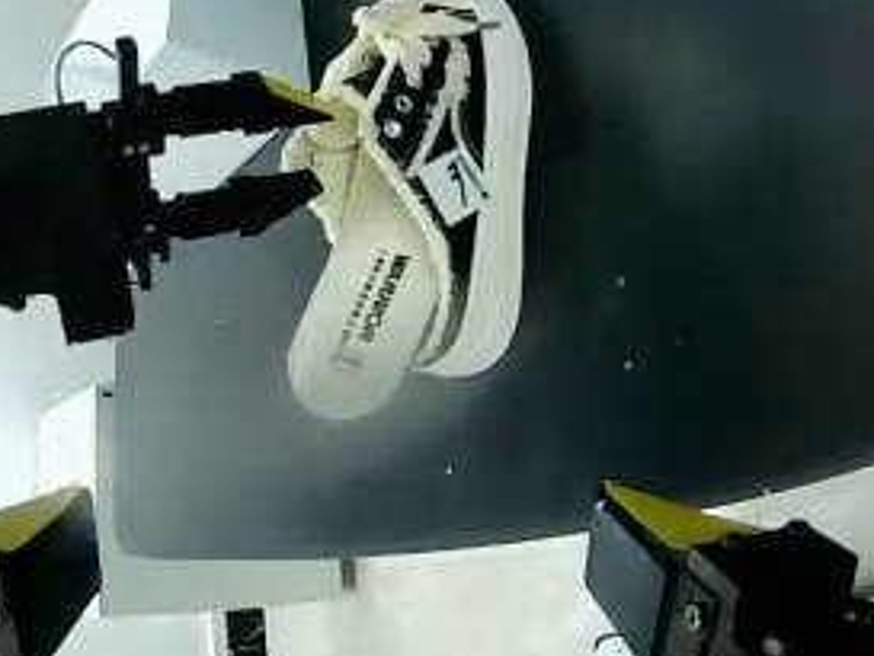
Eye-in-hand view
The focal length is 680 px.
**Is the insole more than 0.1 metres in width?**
No

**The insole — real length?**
Roughly 0.113 metres

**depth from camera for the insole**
Roughly 0.338 metres

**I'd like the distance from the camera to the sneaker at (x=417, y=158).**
Roughly 0.339 metres

